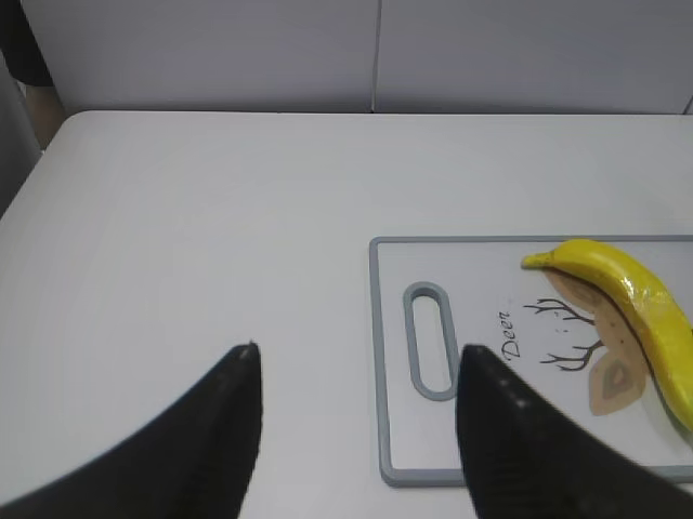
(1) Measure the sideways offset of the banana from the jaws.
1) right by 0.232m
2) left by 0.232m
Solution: 1)
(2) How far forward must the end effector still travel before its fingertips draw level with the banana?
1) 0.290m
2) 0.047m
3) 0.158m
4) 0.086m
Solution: 1)
